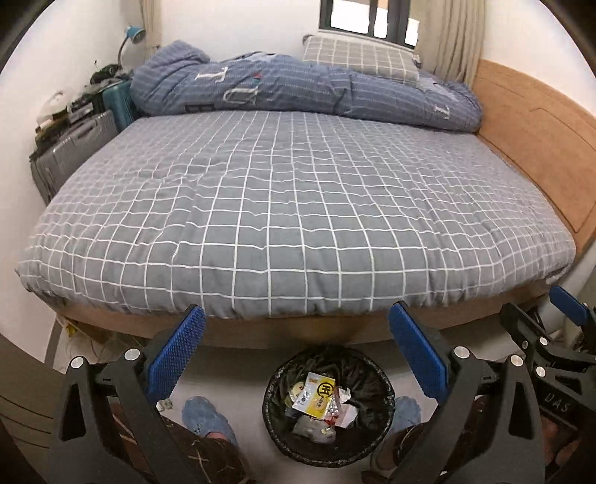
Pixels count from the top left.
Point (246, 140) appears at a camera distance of 24 in.
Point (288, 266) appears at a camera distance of 12 in.
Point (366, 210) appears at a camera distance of 15 in.
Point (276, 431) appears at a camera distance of 14 in.
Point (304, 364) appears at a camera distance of 19 in.
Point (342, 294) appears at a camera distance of 12 in.
